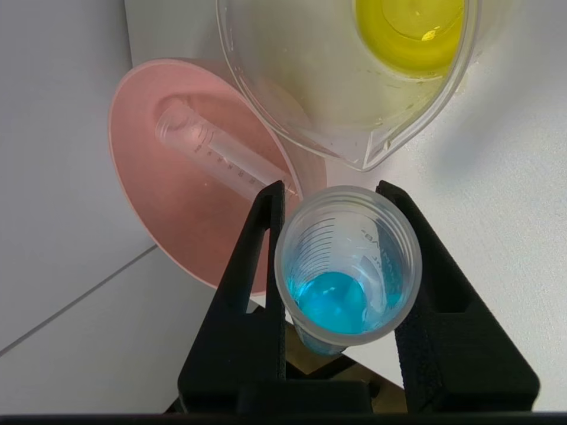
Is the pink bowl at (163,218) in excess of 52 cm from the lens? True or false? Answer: False
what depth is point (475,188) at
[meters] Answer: I'd say 0.215 m.
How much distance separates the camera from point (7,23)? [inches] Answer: Close to 9.1 in.
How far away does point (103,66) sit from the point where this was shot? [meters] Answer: Roughly 0.293 m.
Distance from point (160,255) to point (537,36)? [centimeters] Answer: The distance is about 40.6 cm.
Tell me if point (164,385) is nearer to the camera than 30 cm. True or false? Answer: False
